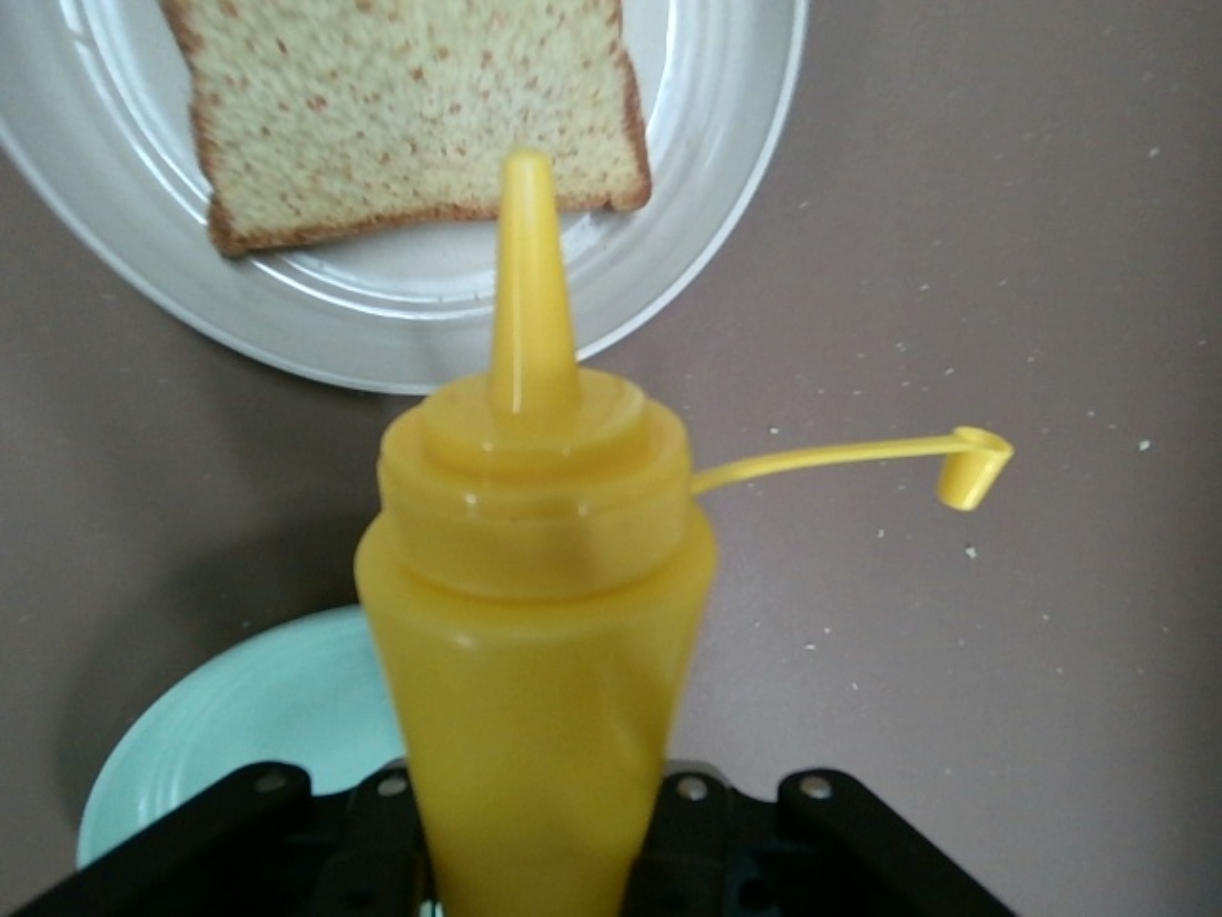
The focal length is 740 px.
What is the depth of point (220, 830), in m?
0.10
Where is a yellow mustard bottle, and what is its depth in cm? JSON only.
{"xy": [537, 554], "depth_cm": 10.0}
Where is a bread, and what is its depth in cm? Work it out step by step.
Position in the image: (350, 115)
Opposite edges: (194, 128), (634, 77)
Apparent span = √((634 − 194)² + (128 − 77)²) = 443 px
Real span ≈ 11.2 cm
Distance from the camera = focal length × real span / apparent span = 740 × 11.2 / 443 = 18.7 cm
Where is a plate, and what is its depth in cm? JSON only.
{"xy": [375, 314], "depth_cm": 21.2}
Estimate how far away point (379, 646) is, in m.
0.10
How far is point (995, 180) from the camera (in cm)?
25.6
